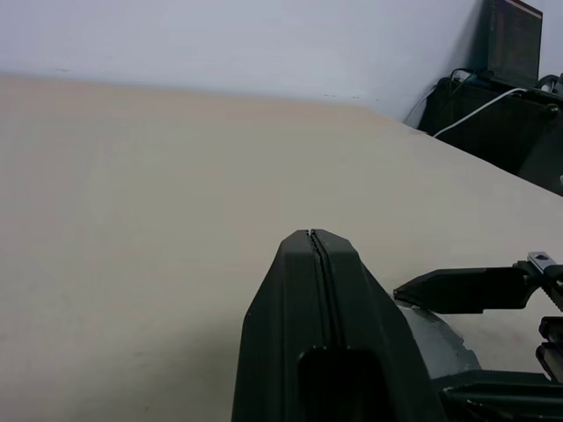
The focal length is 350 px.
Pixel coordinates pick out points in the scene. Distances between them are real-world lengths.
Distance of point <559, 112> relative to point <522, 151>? 10.3 centimeters
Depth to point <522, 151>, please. 80.5 centimeters
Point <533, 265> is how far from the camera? 18.3 centimeters
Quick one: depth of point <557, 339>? 15.9 centimeters
